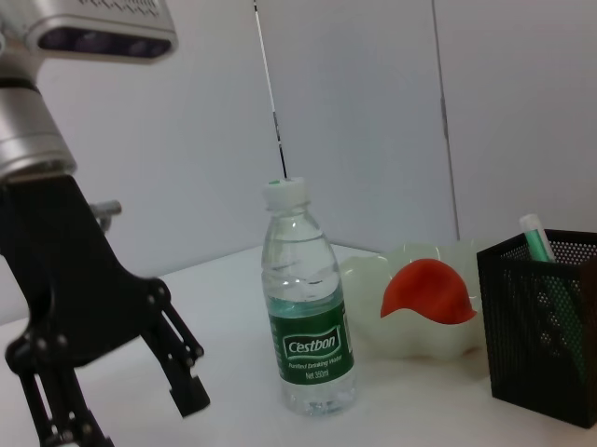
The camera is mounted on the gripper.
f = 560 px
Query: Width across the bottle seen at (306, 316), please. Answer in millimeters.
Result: 57 mm
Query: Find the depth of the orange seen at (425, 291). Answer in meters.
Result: 0.500 m
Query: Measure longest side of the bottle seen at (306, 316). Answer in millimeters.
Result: 177 mm
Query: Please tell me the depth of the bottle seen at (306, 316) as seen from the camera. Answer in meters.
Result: 0.406 m
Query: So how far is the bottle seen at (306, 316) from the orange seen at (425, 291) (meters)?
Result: 0.142 m
